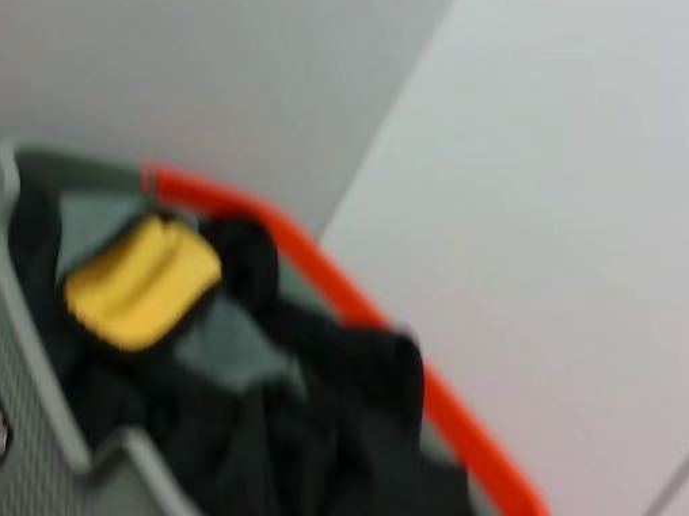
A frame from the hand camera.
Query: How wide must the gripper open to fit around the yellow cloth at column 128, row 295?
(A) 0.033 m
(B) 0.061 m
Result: (B)
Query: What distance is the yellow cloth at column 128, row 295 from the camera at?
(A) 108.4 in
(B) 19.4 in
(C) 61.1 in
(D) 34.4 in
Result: (B)
